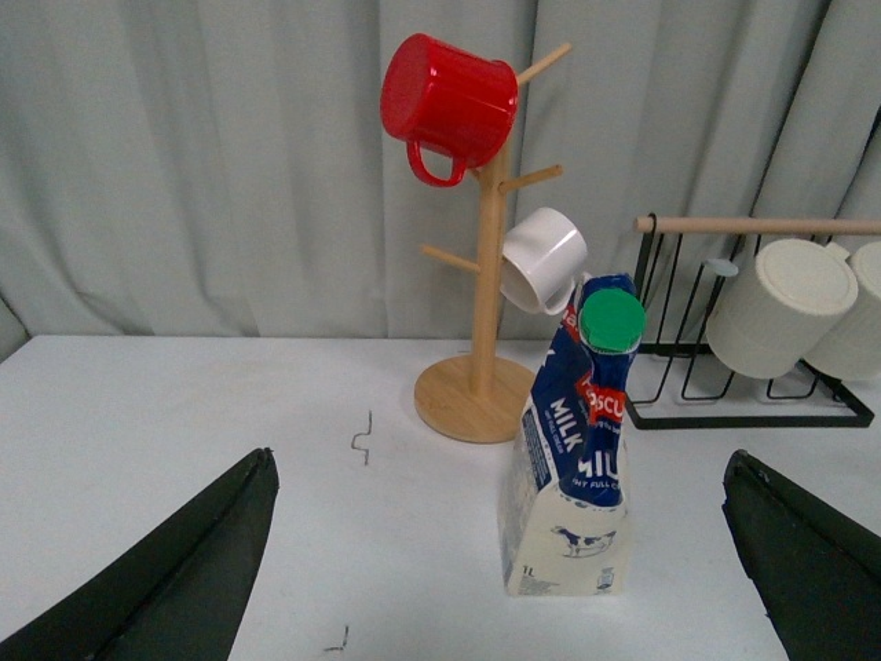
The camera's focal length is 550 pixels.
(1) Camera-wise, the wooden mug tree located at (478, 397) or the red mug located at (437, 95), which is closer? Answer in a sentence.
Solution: The nearer one is the red mug.
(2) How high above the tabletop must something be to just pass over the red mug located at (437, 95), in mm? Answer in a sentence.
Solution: It reaches 306 mm.
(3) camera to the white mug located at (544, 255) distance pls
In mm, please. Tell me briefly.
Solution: Roughly 457 mm from the viewpoint.
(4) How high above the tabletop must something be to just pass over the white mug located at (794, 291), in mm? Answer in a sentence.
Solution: Its top is 168 mm up.
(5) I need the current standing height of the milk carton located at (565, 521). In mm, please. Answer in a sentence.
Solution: It's 209 mm tall.
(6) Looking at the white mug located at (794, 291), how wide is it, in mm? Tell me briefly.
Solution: About 77 mm, judging by the image.
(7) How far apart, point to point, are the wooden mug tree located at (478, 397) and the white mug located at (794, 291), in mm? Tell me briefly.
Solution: roughly 269 mm
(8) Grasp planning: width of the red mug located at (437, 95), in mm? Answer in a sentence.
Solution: It's about 90 mm across.
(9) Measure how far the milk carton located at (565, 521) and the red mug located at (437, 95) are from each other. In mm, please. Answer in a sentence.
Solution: I'd say 264 mm.
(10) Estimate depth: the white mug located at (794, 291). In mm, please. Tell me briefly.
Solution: 408 mm, roughly.
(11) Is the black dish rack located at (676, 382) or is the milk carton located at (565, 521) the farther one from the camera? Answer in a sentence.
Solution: The black dish rack is more distant.
